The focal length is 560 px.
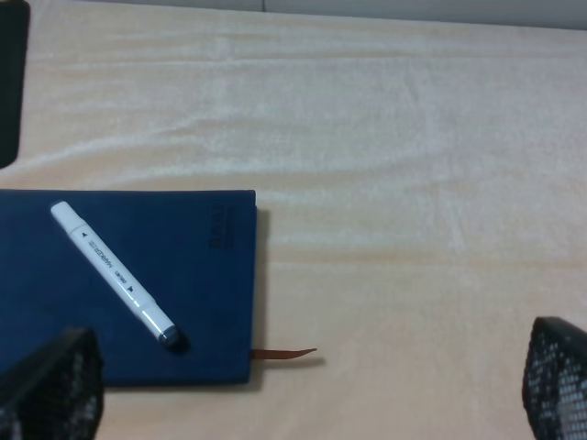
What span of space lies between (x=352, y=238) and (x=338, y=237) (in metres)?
0.011

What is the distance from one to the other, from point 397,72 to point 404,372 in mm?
322

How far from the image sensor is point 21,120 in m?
0.520

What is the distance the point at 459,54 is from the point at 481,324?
12.53 inches

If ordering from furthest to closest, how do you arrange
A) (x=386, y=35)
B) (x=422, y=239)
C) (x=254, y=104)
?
(x=386, y=35) > (x=254, y=104) > (x=422, y=239)

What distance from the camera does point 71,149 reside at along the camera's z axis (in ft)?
1.636

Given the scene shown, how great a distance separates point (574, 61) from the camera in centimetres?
58.8

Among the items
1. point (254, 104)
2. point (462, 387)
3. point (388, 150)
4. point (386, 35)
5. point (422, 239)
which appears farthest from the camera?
point (386, 35)

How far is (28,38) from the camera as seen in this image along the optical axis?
1.962ft

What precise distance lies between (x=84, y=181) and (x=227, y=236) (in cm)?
14.4

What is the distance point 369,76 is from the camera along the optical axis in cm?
56.9

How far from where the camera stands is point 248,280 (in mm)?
400

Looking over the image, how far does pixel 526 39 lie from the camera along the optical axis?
611mm

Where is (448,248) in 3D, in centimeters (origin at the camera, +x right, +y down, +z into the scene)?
(11.9, 2.2, 43.7)

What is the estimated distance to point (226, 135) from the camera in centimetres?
51.3

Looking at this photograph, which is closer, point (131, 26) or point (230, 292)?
point (230, 292)

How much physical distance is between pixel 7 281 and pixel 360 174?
0.286 metres

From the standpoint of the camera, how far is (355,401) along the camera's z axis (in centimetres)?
36.1

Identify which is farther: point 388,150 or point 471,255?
point 388,150

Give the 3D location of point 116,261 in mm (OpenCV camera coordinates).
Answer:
(-124, 29, 389)

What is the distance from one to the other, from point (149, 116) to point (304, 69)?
0.537 ft

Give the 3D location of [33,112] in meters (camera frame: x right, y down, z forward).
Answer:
(-0.245, -0.101, 0.528)

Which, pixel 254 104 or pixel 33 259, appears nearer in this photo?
pixel 33 259
